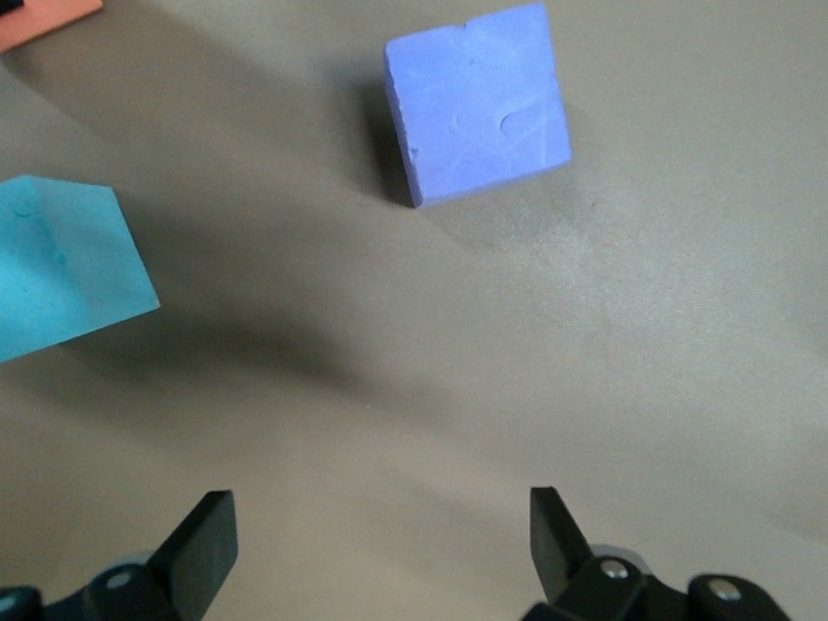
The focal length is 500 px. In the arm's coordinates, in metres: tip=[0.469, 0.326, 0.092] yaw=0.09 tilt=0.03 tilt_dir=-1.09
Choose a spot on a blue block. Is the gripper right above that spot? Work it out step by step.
Blue block: pixel (472, 89)
Where the gripper would land: (391, 400)
Gap right in the picture: about 0.033 m
Gap up in the picture: about 0.138 m
Picture right, in the arm's axes = (cos(yaw), sin(yaw)) = (cos(0.09), sin(0.09)) = (0.996, 0.090)
Picture up, in the arm's axes = (-sin(yaw), cos(yaw)) = (-0.090, 0.996)
Move = gap right * picture right + gap up * picture up = 0.033 * (0.996, 0.090) + 0.138 * (-0.090, 0.996) = (0.020, 0.140) m
Goal = tip + move = (0.469, 0.326) + (0.020, 0.140) = (0.489, 0.466) m
Distance to move = sqrt(0.020^2 + 0.140^2) = 0.141 m
Lined up (within 0.02 m)? 0.141 >= 0.02, so no
